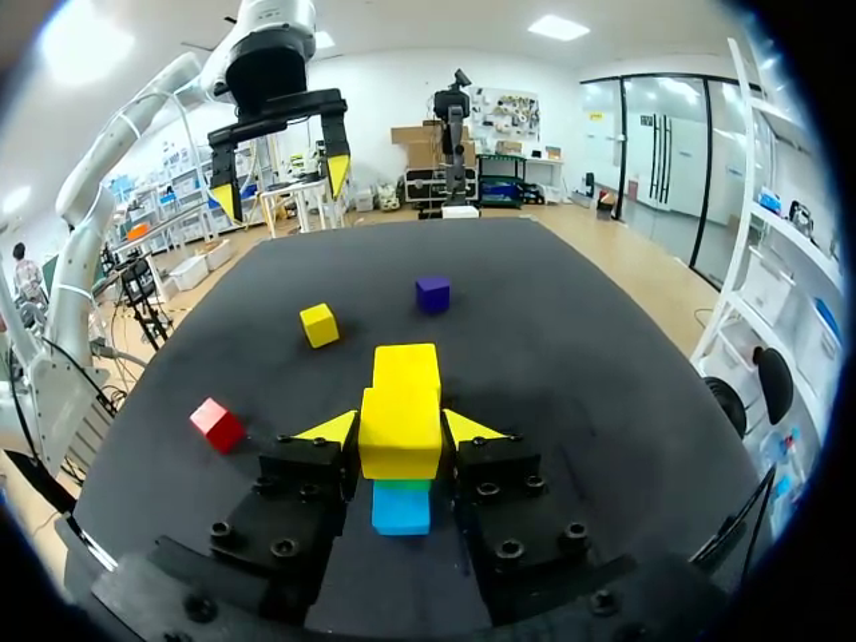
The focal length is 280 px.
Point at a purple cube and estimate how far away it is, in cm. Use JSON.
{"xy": [432, 293], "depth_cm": 31.0}
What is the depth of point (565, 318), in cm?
29.2
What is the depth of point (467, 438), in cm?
8.3
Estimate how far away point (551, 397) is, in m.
0.206
